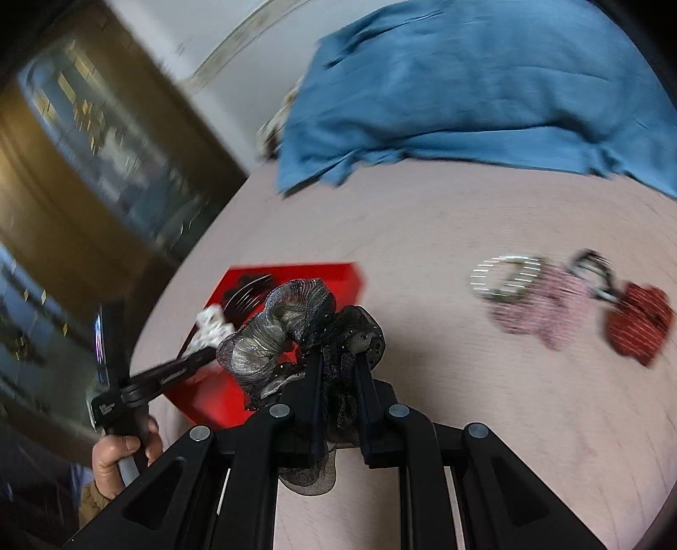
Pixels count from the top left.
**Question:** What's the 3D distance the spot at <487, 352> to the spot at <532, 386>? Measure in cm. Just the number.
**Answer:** 5.4

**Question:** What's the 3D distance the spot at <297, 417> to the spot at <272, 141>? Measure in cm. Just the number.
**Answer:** 75.8

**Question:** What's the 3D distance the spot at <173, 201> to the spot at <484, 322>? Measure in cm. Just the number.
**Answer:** 116.1

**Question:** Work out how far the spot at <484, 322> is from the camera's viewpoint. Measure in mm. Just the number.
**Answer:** 212

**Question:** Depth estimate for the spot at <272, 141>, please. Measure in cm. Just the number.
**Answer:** 64.5

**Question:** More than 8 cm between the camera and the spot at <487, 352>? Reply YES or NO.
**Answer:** YES.

